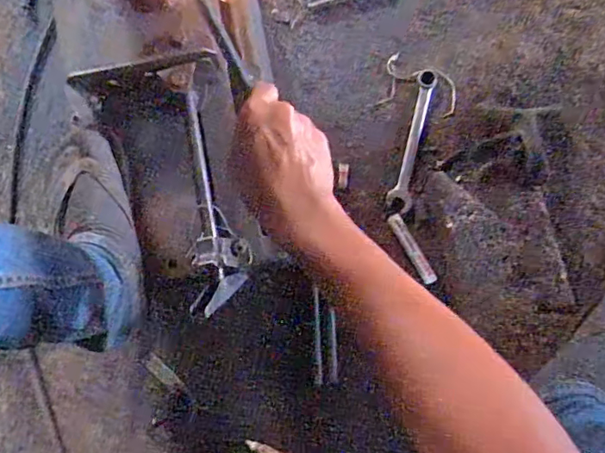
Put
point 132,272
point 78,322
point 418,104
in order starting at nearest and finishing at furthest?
point 78,322
point 132,272
point 418,104

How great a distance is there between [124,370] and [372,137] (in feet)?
1.488

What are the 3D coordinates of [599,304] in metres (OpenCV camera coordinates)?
(0.346, 0.091, 0.606)

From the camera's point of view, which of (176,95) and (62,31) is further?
(62,31)

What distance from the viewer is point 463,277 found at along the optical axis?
2.091ft

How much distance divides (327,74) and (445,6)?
0.617 feet

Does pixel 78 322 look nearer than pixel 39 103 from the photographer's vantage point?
Yes

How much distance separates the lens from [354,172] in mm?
702

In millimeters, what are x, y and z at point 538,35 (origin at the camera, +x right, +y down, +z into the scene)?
(328, -266, 724)

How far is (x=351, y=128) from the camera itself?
0.713 metres

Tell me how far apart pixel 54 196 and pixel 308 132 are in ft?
1.139

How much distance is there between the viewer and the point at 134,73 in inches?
24.21

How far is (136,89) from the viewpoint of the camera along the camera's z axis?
61.9 cm

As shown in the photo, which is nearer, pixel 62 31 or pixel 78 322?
pixel 78 322

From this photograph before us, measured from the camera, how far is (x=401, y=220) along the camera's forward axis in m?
0.678

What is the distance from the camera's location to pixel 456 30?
2.373 ft

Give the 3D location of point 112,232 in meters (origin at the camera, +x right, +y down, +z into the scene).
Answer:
(-0.208, 0.006, 0.569)

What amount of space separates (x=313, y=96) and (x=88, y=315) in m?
0.413

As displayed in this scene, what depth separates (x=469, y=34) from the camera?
28.55 inches

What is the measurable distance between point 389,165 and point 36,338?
46.0 centimetres

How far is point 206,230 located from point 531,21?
0.533 metres

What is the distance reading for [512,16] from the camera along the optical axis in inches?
28.60

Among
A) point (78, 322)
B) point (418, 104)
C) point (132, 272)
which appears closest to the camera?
point (78, 322)
